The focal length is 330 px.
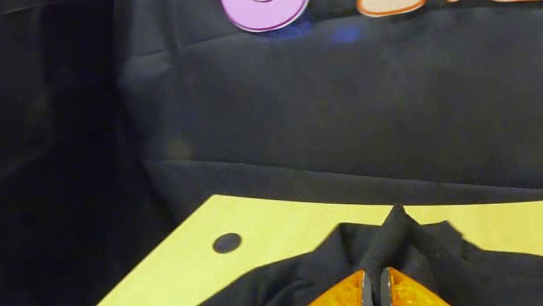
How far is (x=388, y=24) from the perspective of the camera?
51.3cm

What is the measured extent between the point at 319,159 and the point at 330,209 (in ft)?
0.689

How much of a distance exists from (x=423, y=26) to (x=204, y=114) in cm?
55.6

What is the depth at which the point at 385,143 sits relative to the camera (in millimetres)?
609

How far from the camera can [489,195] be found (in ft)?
1.723

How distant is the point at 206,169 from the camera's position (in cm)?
89.6

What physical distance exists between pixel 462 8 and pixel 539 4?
0.139 metres

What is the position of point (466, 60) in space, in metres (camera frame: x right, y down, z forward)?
(0.319, -0.184, 0.466)

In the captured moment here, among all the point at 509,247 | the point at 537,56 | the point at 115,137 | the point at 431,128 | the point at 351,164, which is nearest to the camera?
the point at 509,247

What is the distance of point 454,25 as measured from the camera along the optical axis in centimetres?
45.3

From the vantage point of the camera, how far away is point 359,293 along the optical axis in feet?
0.374

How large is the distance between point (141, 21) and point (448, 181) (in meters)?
0.914

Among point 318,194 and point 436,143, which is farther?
point 318,194

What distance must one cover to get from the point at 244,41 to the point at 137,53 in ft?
1.290

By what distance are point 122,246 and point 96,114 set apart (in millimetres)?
503

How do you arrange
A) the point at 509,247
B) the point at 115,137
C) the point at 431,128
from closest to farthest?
the point at 509,247
the point at 431,128
the point at 115,137

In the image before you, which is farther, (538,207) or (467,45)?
(467,45)

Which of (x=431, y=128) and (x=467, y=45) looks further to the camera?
(x=431, y=128)

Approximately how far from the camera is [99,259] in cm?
97.6

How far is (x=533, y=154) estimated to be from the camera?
461 mm

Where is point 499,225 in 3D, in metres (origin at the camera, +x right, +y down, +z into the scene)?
(0.299, 0.114, 0.355)

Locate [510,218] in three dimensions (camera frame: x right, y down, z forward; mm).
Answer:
(322, 106, 358)

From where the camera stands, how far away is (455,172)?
1.834 ft
